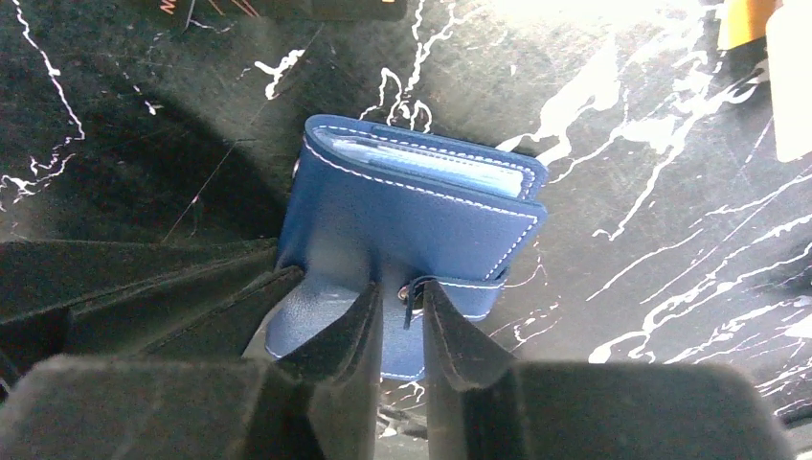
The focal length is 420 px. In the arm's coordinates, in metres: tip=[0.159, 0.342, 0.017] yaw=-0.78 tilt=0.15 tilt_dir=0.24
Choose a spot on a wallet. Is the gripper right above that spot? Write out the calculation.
Wallet: pixel (416, 210)
Spot straight below the gripper: (401, 287)
Error right in the image ≈ 0.004 m
Error up in the image ≈ 0.037 m
Image right, in the arm's axes = (cos(yaw), sin(yaw)) = (cos(-0.78), sin(-0.78)) = (0.711, -0.703)
Image up, in the arm's axes = (-sin(yaw), cos(yaw)) = (0.703, 0.711)
Move = error right × image right + error up × image up = 0.004 × (0.711, -0.703) + 0.037 × (0.703, 0.711) = (0.029, 0.023) m
Goal = tip + move = (0.159, 0.342) + (0.029, 0.023) = (0.188, 0.365) m
Length of the move = √(0.029² + 0.023²) = 0.037 m
Lined up (within 0.02 m)? 0.037 ≥ 0.02, so no
